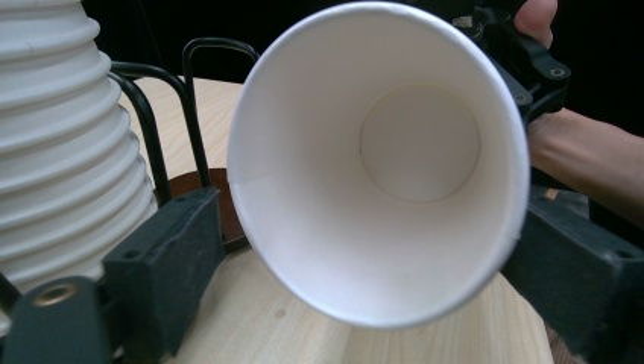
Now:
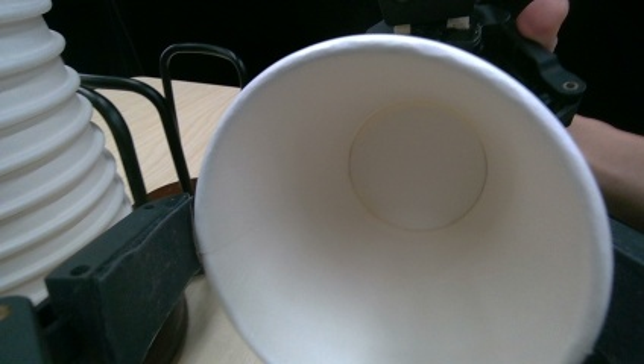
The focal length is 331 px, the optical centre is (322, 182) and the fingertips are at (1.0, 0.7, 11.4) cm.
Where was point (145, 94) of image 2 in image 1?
[167, 81]
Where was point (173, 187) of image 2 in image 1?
[191, 176]
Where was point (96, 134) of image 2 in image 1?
[123, 114]
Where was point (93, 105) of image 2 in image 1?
[121, 88]
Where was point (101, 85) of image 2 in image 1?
[128, 72]
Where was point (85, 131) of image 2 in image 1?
[113, 110]
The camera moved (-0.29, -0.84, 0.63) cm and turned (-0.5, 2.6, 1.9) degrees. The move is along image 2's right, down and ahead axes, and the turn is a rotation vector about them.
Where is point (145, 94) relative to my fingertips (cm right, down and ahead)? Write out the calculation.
In image 1: (167, 81)
Lens distortion: small
Corrected for the turn = (167, 81) rotated by (0.5, -2.6, -1.9) degrees = (144, 81)
Disparity in y = 81 - 94 = -13 px
Pixels from centre = 81 - 182 = -101 px
Depth = (focal length * move down - pixels from centre * move ahead) / disparity = (331 * (-0.84) - (-101) * 0.63) / (-13) = (-278.04 - (-63.63)) / (-13) = -214.41 / (-13) = 16.5 cm
Right of the camera = (x - centre x) * depth / focal length = (145 - 322) * 16.5 / 331 = -8.8 cm
Down from the camera = (y - centre y) * depth / focal length = (94 - 182) * 16.5 / 331 = -4.4 cm
From the fingertips = (right, down, depth) - fingertips = (-8.8, -4.4, 16.5) - (1.0, 0.7, 11.4) = (-9.8, -5.1, 5.1) cm
Between the fingers? no
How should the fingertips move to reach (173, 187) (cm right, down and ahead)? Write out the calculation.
In image 1: (191, 176)
Lens distortion: small
Corrected for the turn = (191, 176) rotated by (0.5, -2.6, -1.9) degrees = (173, 178)
Disparity in y = 178 - 187 = -9 px, too small to triangulate
Estimated depth ≈ 28.8 cm
Right of the camera = (x - centre x) * depth / focal length = (173 - 322) * 28.8 / 331 = -13.0 cm
Down from the camera = (y - centre y) * depth / focal length = (187 - 182) * 28.8 / 331 = 0.4 cm
From the fingertips = (right, down, depth) - fingertips = (-13.0, 0.4, 28.8) - (1.0, 0.7, 11.4) = (-14.0, -0.3, 17.4) cm
Between the fingers? no
